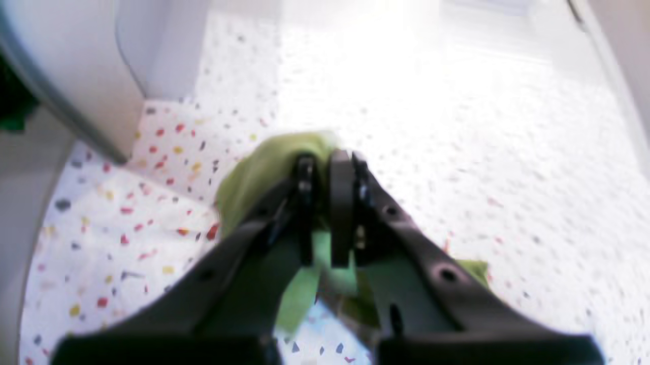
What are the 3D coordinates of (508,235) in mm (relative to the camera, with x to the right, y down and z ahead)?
(251, 72, 388)

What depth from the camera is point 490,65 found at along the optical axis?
0.51m

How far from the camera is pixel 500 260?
37.4 centimetres

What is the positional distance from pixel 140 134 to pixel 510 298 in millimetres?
532

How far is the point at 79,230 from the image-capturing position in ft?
1.01

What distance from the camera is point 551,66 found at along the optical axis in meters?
0.54

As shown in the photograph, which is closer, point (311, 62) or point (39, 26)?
point (39, 26)

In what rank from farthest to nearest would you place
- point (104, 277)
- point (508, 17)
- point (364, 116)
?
1. point (508, 17)
2. point (364, 116)
3. point (104, 277)

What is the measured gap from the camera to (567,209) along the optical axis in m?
0.42

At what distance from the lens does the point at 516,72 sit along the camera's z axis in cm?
51.9

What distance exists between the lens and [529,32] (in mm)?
568

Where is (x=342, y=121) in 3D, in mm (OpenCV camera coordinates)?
(17, -96, 416)

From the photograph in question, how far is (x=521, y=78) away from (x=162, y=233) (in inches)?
25.29

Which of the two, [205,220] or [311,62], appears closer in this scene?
[205,220]

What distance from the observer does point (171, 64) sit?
416 mm

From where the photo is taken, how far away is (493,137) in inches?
17.75

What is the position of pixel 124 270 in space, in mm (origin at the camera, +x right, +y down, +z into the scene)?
(-226, 94, 300)

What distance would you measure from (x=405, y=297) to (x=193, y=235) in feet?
1.03

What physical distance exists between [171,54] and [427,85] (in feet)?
1.36

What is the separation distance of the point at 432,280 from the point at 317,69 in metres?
0.44

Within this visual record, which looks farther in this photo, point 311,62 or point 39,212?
point 311,62

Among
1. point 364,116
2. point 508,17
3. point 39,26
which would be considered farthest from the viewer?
point 508,17

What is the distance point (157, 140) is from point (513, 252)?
507mm
